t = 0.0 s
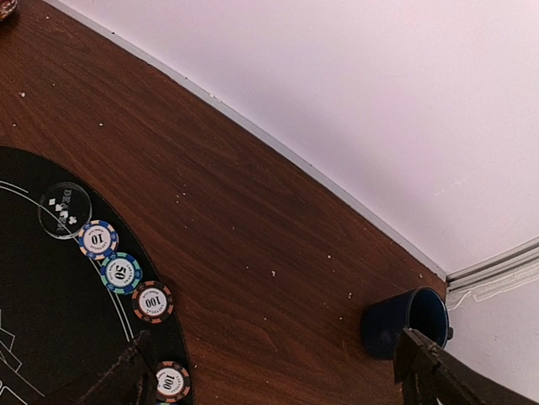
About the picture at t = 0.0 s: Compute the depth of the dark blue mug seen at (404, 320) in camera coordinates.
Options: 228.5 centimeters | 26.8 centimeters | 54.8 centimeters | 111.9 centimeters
26.8 centimeters
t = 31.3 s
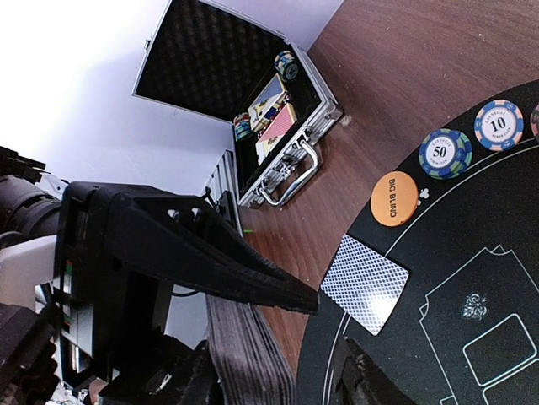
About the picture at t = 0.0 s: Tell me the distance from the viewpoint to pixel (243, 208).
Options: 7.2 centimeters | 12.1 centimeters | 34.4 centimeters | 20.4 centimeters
34.4 centimeters
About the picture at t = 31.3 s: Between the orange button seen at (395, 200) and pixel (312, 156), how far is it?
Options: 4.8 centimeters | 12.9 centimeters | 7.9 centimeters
12.9 centimeters
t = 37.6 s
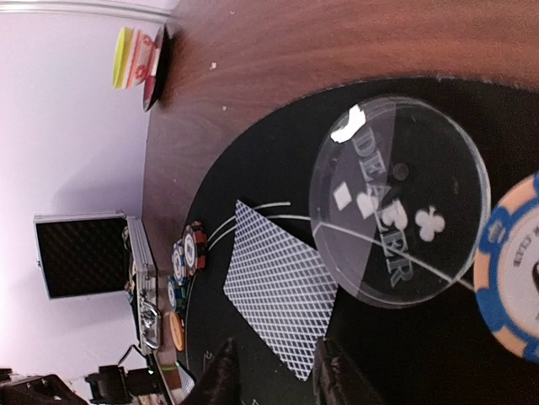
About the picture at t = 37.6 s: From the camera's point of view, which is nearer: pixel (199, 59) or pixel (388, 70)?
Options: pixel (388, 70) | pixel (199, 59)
pixel (388, 70)
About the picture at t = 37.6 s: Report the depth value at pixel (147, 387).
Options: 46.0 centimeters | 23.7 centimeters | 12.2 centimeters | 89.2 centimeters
46.0 centimeters
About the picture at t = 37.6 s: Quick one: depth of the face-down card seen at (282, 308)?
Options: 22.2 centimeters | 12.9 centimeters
12.9 centimeters
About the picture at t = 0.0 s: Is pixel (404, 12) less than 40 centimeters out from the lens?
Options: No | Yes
Yes
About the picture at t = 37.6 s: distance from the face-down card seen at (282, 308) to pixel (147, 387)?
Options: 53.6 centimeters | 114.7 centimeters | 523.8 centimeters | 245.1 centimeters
53.6 centimeters
